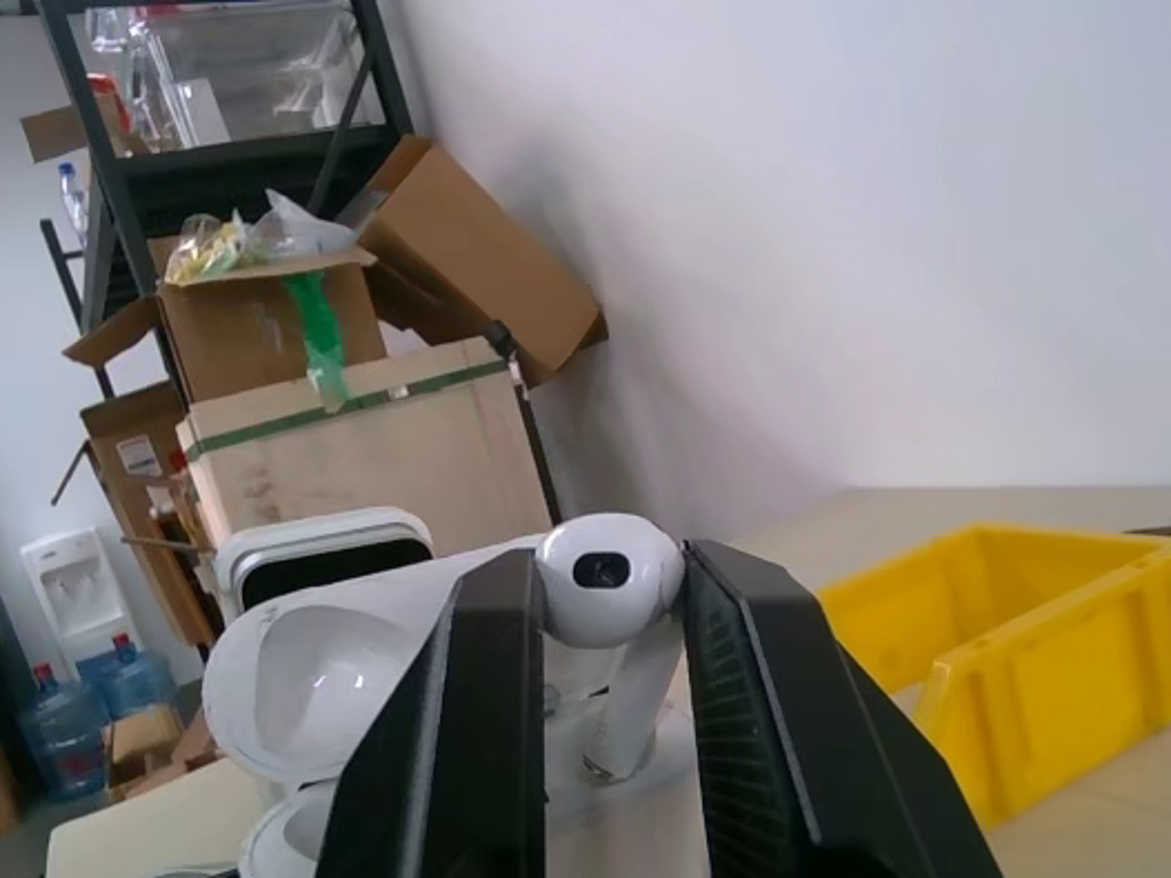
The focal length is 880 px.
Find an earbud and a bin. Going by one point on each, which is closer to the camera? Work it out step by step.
Earbud: pixel (609, 567), depth ≈ 9.6 cm
Bin: pixel (1041, 639), depth ≈ 34.2 cm
Depths: 9.6 < 34.2
Closer to the camera: earbud
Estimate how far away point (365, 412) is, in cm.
104.3
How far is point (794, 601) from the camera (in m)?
0.078
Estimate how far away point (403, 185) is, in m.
1.062
